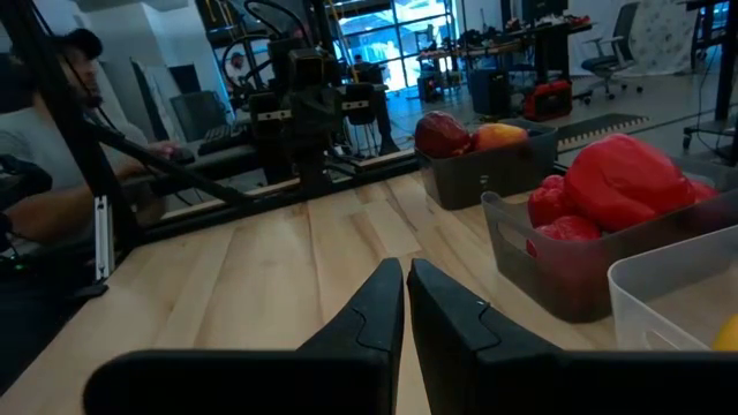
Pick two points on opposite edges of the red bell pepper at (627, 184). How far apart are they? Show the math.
Physical size ≈ 7.2 cm
Opposite edges: (609, 137), (641, 221)
Size in pixels = √((641 − 609)² + (221 − 137)²) = 90 px
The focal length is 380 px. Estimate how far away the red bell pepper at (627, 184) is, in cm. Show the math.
Distance = focal length × physical size / size in pixels = 380 × 7.2 / 90 = 30.4 cm
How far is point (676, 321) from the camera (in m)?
0.29
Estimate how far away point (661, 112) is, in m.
3.40
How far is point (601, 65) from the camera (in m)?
4.46
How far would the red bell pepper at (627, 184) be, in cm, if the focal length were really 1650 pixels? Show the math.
Distance = focal length × physical size / size in pixels = 1650 × 7.2 / 90 = 132.0 cm
